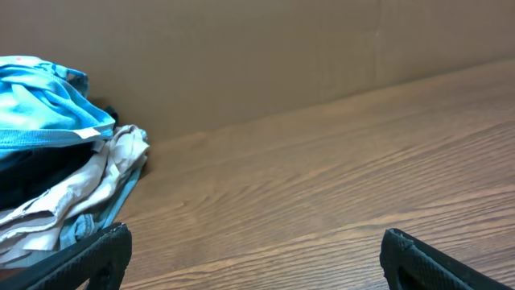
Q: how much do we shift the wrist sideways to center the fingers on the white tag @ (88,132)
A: Left: 23.7 cm
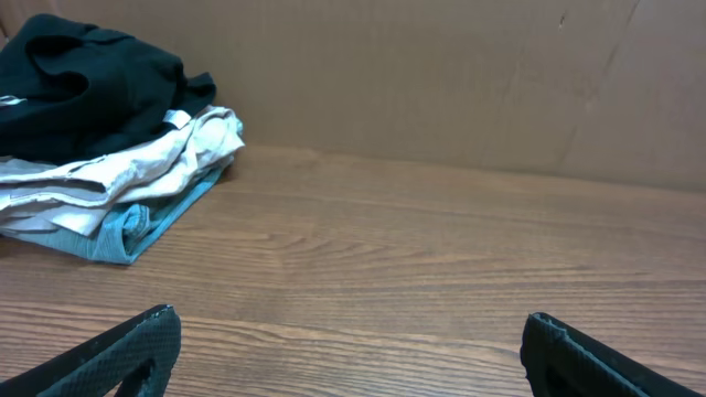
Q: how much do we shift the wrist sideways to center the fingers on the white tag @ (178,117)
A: Left: 20.7 cm
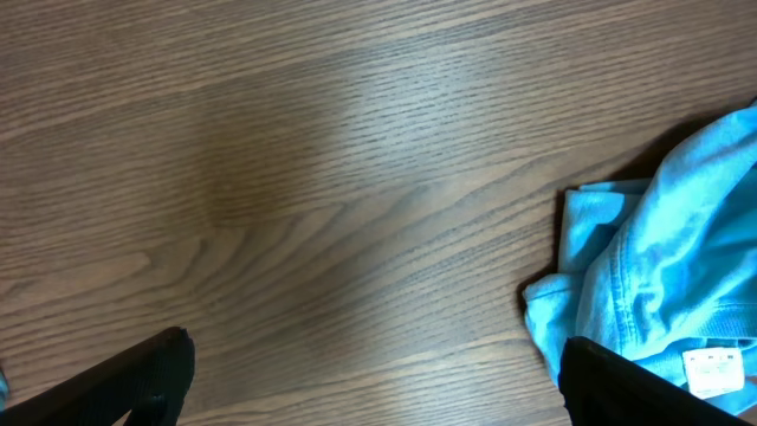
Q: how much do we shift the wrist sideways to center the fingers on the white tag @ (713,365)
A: Right: 23.9 cm
